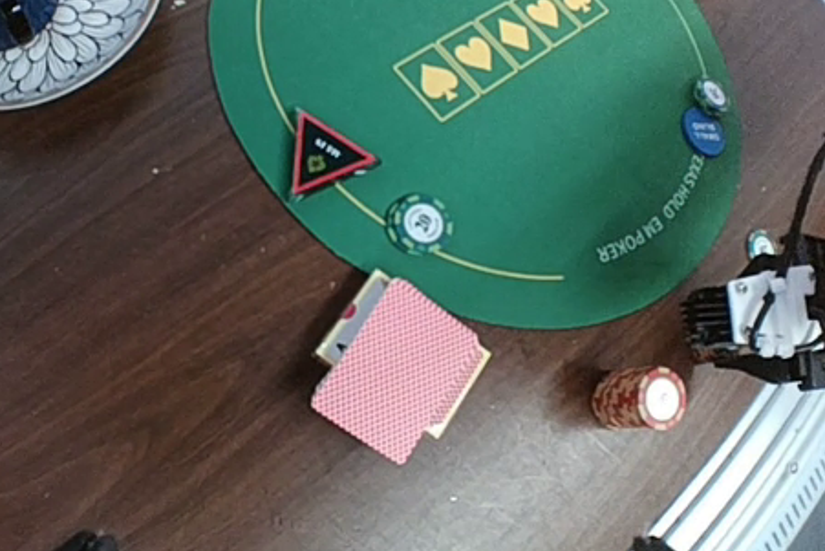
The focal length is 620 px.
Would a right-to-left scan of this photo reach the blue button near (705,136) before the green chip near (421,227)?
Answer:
yes
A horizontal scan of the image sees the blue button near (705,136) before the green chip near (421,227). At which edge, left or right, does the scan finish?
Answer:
left
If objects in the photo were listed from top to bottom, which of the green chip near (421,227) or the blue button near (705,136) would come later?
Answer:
the green chip
